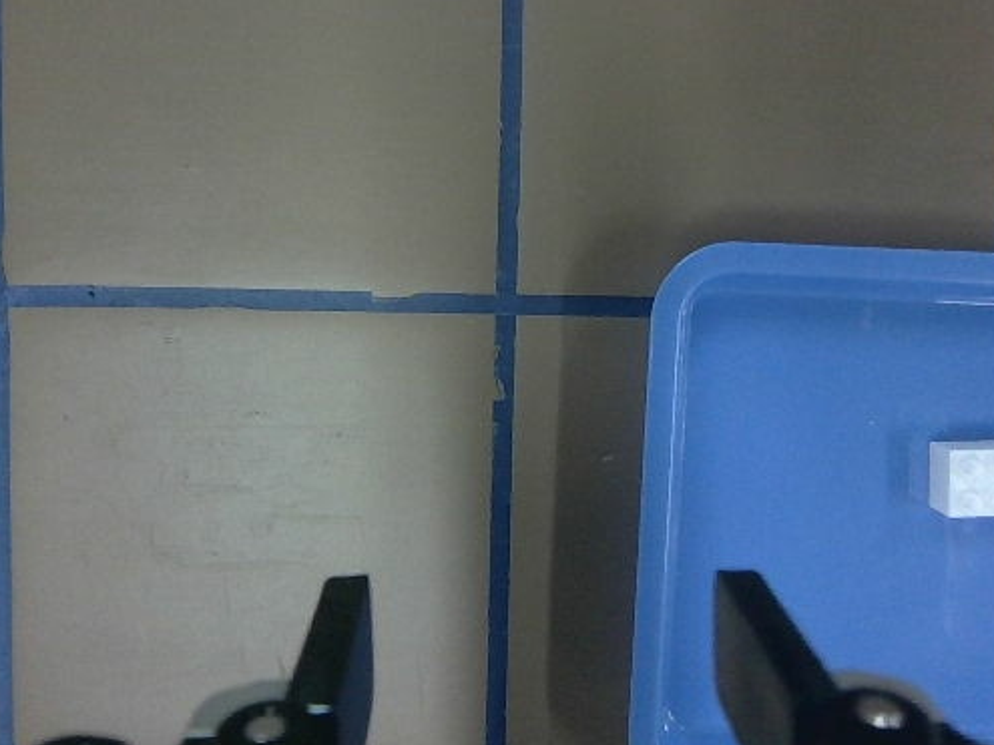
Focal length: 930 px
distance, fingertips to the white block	356 mm
